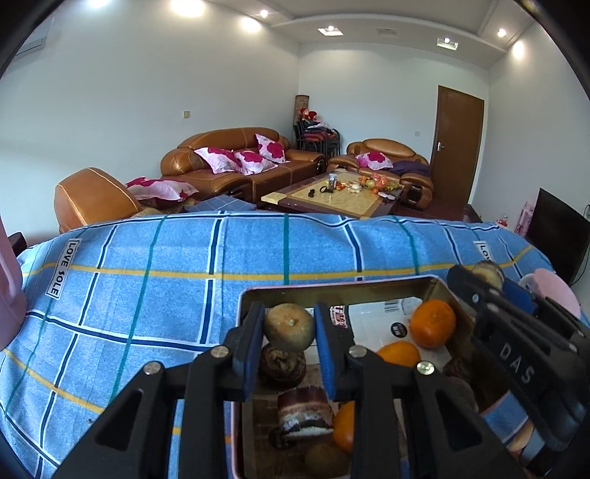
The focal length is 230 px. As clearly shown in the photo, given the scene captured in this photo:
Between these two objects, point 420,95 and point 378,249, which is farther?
point 420,95

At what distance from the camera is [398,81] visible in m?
2.681

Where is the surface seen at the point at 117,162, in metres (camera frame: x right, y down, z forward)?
(-1.610, -0.848, 1.546)

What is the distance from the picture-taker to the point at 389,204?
145.9cm

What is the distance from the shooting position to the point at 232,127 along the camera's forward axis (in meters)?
2.656

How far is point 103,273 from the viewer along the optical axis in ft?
0.661

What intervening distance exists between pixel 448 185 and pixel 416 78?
1.970m

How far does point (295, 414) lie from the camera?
0.346 feet

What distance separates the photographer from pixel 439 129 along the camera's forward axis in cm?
273.7

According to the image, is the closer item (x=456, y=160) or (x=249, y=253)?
(x=249, y=253)

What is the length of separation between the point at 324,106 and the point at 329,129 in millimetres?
550

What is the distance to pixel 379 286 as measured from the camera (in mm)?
199

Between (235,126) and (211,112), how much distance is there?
46.2cm

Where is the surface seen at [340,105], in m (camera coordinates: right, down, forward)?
(0.942, -2.646, 3.367)

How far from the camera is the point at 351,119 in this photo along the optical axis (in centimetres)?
340.8

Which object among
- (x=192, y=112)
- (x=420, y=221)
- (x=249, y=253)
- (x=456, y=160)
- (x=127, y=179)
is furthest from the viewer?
(x=456, y=160)

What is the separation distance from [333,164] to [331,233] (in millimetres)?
3099

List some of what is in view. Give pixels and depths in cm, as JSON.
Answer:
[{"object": "blue plaid cloth", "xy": [148, 287], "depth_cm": 20.4}, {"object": "tin tray", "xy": [439, 286], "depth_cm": 19.5}, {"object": "layered cake-like slice", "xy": [303, 411], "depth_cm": 10.6}, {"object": "brownish-green round fruit", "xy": [290, 328], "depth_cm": 10.1}, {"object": "dark wrinkled fruit", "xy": [282, 363], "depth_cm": 14.6}]
